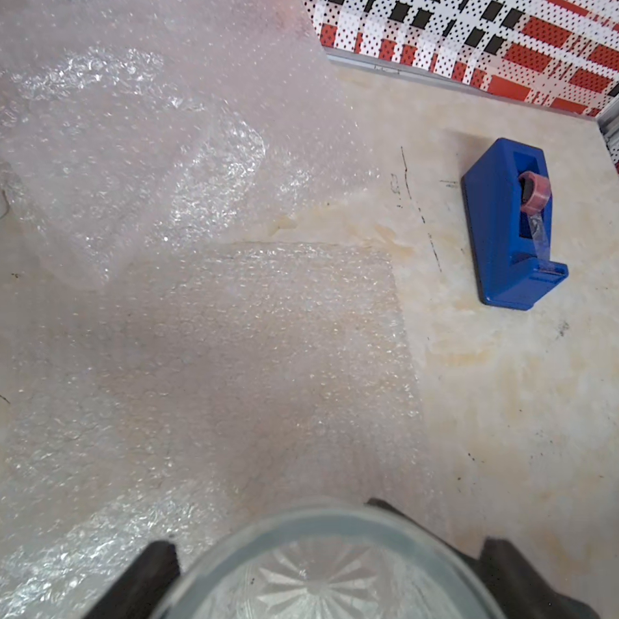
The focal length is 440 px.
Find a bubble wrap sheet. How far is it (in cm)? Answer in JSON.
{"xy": [218, 398], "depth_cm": 32.0}
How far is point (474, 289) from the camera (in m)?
0.451
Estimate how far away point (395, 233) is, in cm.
43.6
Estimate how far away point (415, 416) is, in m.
0.373
